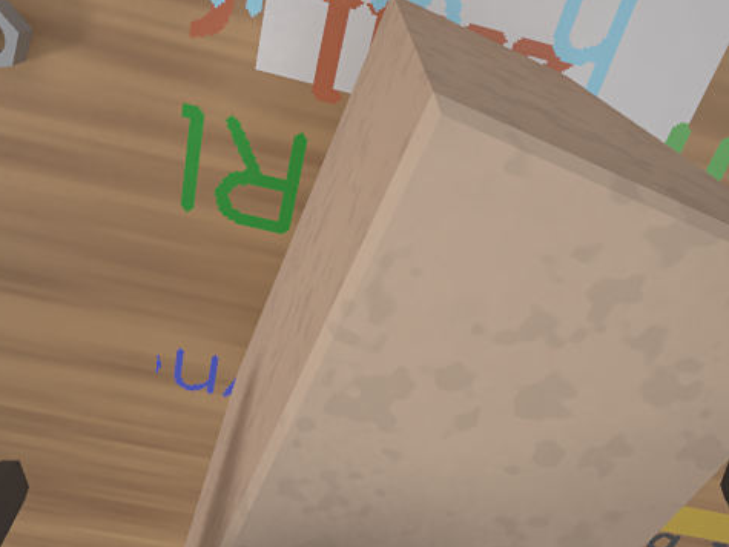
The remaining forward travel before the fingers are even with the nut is 0.045 m.
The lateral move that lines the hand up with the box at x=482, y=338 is 0.007 m right.
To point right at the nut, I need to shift 0.057 m left and 0.050 m up.
